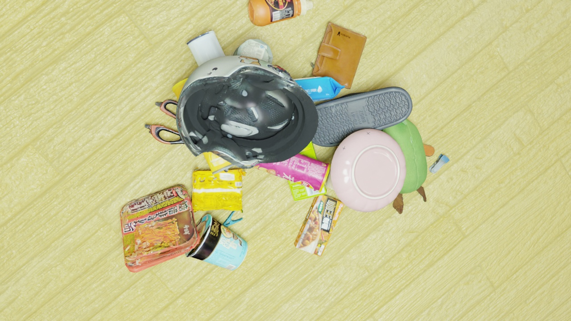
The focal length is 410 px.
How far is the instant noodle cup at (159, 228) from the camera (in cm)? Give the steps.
Edge pixels: (122, 240), (194, 216)
Actual size across the line of sight ~ 17.0 cm
Size in the image = sqrt((194 - 122)**2 + (240 - 216)**2) = 76 px
Distance = focal length * actual size / size in the image = 410 * 17.0 / 76 = 91.7 cm
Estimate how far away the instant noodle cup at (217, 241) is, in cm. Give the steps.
Edge pixels: (197, 229), (247, 247)
Actual size across the line of sight ~ 12.8 cm
Size in the image = sqrt((247 - 197)**2 + (247 - 229)**2) = 53 px
Distance = focal length * actual size / size in the image = 410 * 12.8 / 53 = 99.0 cm
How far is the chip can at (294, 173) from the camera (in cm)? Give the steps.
Edge pixels: (257, 164), (322, 187)
Actual size across the line of sight ~ 16.0 cm
Size in the image = sqrt((322 - 257)**2 + (187 - 164)**2) = 69 px
Distance = focal length * actual size / size in the image = 410 * 16.0 / 69 = 95.1 cm
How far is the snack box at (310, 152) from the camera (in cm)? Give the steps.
Edge pixels: (309, 143), (324, 194)
Actual size across the line of sight ~ 13.1 cm
Size in the image = sqrt((324 - 309)**2 + (194 - 143)**2) = 53 px
Distance = focal length * actual size / size in the image = 410 * 13.1 / 53 = 101.3 cm
